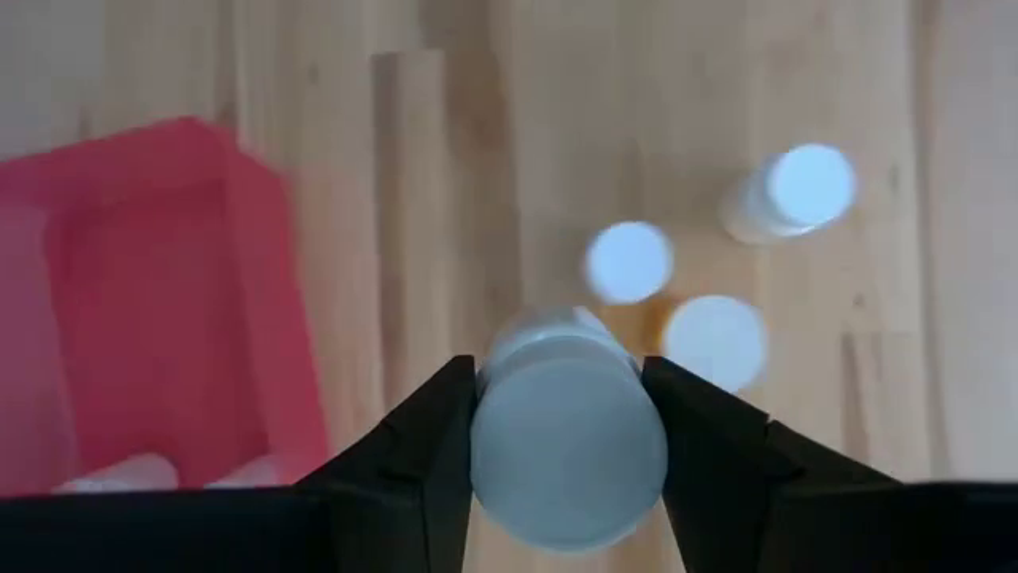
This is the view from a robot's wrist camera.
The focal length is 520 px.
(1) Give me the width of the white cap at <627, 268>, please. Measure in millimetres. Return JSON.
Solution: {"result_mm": 38}
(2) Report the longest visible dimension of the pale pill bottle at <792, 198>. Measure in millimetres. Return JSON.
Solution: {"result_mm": 69}
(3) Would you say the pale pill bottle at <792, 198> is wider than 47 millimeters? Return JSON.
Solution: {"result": false}
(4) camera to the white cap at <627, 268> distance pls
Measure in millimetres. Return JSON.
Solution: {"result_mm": 230}
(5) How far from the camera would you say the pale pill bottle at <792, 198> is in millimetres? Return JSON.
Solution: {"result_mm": 223}
